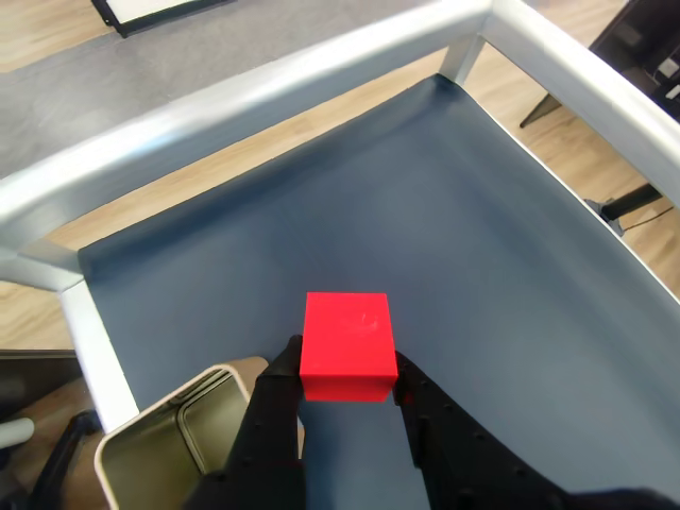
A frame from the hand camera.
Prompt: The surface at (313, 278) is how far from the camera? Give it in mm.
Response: 232

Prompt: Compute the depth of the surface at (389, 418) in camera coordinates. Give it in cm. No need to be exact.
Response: 21

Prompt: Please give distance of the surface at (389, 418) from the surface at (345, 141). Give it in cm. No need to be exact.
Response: 26

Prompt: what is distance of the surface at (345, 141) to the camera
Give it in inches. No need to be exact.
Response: 11

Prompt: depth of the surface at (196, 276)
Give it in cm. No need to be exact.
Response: 23

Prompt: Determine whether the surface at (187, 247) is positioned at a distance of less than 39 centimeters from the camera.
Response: Yes.

